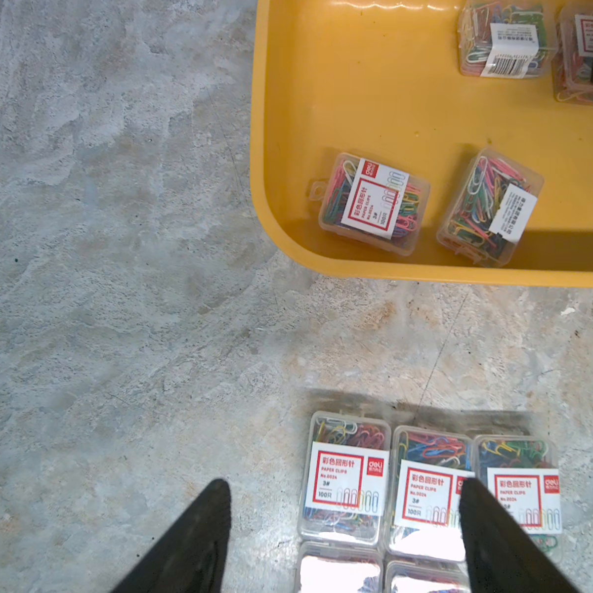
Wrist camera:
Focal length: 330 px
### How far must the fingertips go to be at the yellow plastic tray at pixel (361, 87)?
276 mm

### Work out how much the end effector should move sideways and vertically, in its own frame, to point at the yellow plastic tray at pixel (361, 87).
right by 14 mm and up by 112 mm

